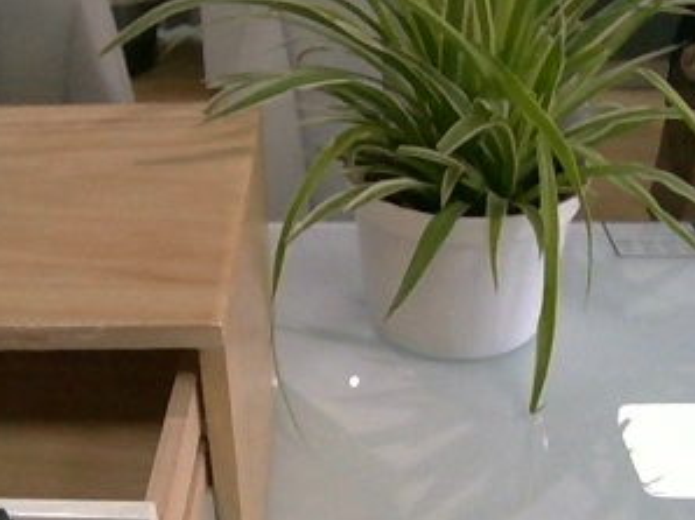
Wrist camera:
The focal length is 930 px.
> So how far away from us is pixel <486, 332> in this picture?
It's about 69.5cm away.
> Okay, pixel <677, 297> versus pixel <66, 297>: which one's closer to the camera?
Looks like pixel <66, 297>.
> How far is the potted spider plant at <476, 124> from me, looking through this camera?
I'd say 58.9cm.
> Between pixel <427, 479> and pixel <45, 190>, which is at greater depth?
That's pixel <427, 479>.
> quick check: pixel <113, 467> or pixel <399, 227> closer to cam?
The nearer one is pixel <113, 467>.
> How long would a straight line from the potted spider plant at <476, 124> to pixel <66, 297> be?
~30.1cm
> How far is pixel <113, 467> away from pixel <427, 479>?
Around 25.6cm.
